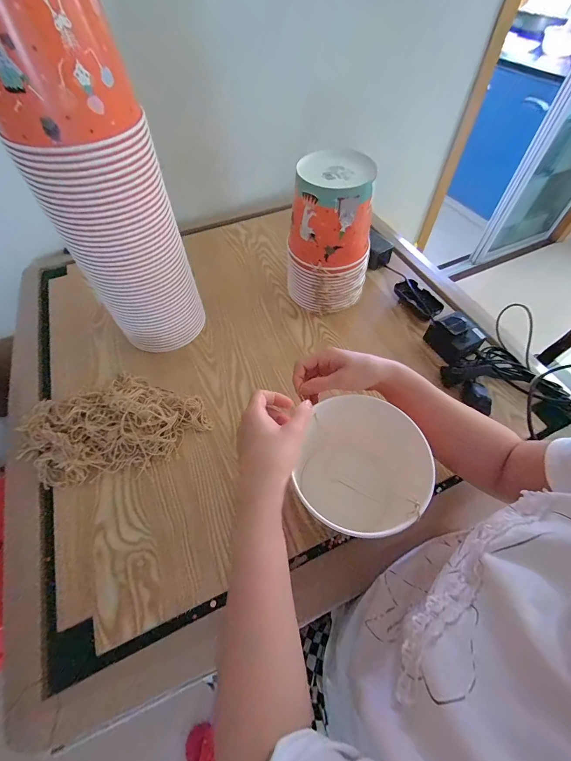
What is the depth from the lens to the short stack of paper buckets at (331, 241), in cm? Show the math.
Edge pixels: (337, 149), (322, 313)
True span parallel to the image plane ≈ 31.4 cm
Span in the image = √((337 - 322)² + (313 - 149)²) = 165 px
Focal length ≈ 310 px
Depth = focal length · true span / span in the image = 310 · 31.4 / 165 = 59.0 cm
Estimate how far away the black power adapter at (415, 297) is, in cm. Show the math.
Edge pixels: (396, 283), (435, 316)
True span parallel to the image plane ≈ 10.9 cm
Span in the image = √((435 - 396)² + (316 - 283)²) = 51 px
Depth = focal length · true span / span in the image = 310 · 10.9 / 51 = 66.3 cm
